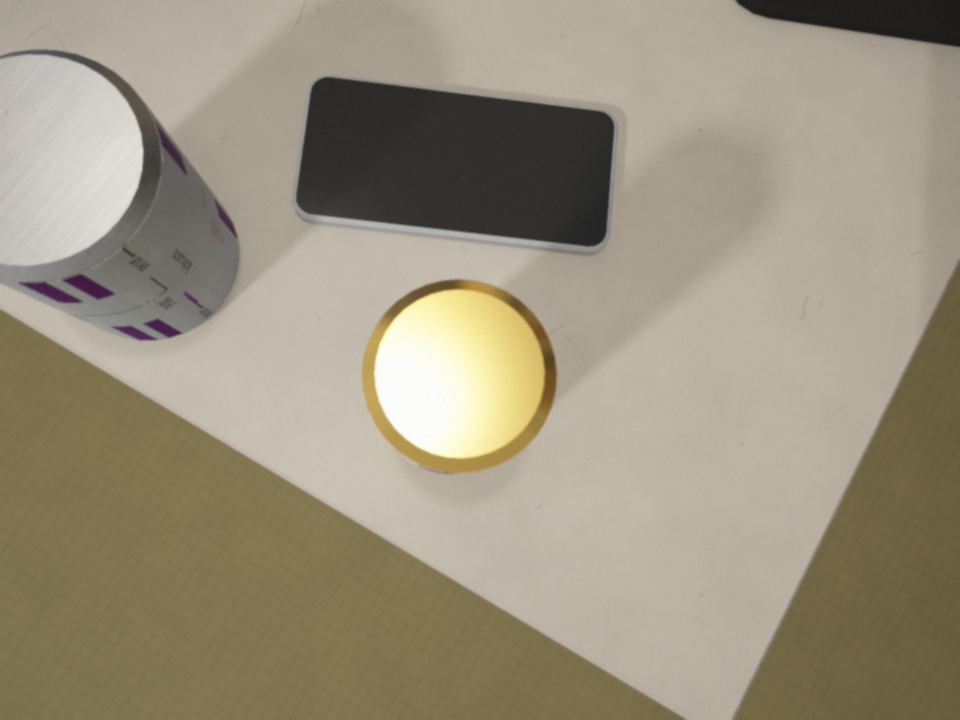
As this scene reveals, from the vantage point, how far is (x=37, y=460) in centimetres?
94.4

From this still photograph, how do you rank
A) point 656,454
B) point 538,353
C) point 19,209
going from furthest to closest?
1. point 656,454
2. point 19,209
3. point 538,353

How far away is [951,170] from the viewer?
0.375m

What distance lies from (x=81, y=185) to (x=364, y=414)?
146mm

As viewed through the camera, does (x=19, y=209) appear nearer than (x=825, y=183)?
Yes

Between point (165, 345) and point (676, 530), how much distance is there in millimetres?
234

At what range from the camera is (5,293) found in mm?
338

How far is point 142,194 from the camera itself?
0.779ft

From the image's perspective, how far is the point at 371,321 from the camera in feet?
1.136

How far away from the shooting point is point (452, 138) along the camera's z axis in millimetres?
352

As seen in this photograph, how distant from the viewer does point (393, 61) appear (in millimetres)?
364

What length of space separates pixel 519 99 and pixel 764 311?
14.7 centimetres

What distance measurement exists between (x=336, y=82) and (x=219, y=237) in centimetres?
9.5

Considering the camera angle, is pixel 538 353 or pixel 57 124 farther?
pixel 57 124

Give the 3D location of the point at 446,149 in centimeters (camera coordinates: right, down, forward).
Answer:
(-1.5, -9.4, 35.1)

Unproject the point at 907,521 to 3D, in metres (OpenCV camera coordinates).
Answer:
(0.542, 0.205, 1.003)

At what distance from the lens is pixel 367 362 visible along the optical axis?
0.212 m
